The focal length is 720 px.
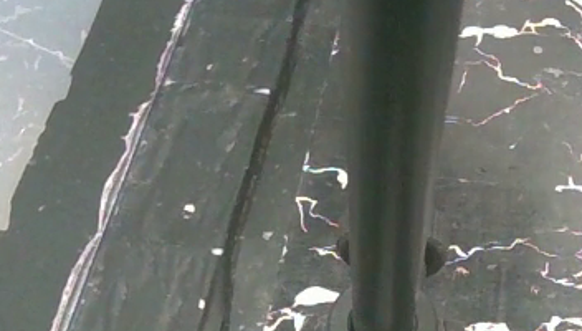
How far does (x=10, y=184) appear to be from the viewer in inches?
15.74

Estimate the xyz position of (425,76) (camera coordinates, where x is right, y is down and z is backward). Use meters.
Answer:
(0.012, -0.008, -0.065)

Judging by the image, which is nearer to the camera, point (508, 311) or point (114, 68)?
point (508, 311)

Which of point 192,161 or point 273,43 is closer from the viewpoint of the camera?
point 192,161

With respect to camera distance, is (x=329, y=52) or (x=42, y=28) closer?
(x=329, y=52)

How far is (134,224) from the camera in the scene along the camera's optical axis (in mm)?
371

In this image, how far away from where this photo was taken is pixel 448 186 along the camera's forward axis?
13.37 inches

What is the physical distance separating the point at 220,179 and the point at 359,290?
27.4cm

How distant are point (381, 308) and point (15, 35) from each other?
1.333ft

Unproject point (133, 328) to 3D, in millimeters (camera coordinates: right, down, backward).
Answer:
(-72, 76, -341)

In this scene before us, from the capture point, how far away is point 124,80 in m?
0.421

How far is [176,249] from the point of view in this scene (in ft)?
1.178

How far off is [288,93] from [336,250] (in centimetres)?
10.2

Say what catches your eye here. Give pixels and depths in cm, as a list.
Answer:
- black stand [397, 85]: 6.6 cm

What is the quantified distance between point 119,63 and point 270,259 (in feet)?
0.514

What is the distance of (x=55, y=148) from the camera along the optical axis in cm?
40.6

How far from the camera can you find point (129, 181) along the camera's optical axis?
1.261 ft

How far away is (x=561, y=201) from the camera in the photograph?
0.321 m
